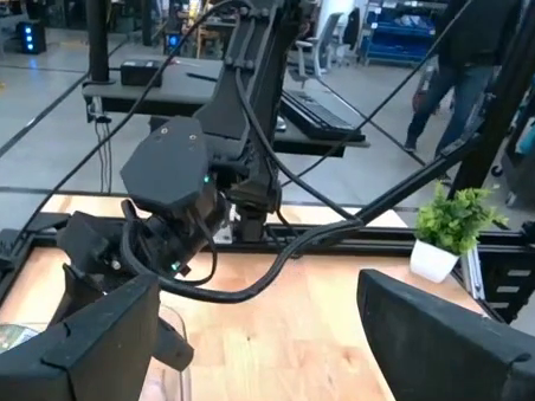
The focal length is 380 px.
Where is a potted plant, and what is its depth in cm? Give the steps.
Location: (452, 219)
Opposite edges: (409, 261), (486, 189)
Size in the image = √((486 - 409)² + (261 - 189)²) = 105 px
Real size ≈ 16.2 cm
Distance = focal length · real size / size in the image = 380 · 16.2 / 105 = 58.6 cm
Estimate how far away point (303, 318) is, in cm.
54.7
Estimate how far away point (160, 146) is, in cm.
29.1
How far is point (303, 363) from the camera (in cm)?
47.9
